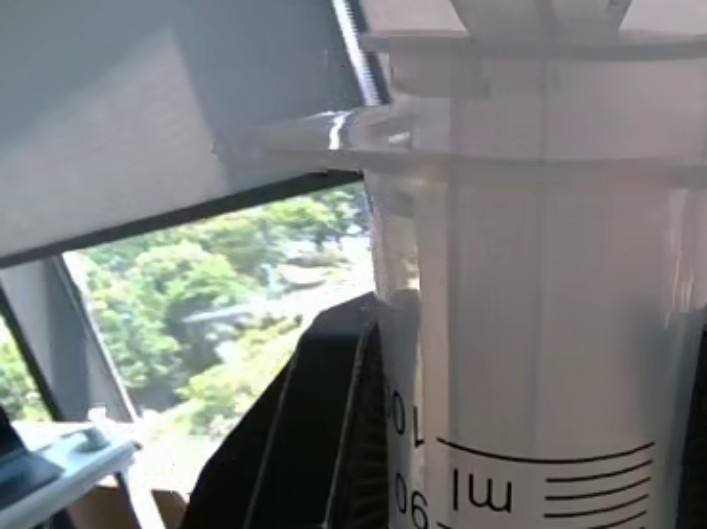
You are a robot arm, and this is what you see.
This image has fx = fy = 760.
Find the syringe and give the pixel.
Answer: <537, 457>
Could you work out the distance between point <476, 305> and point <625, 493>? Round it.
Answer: Around 3 cm.
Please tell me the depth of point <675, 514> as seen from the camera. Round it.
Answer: Around 8 cm.
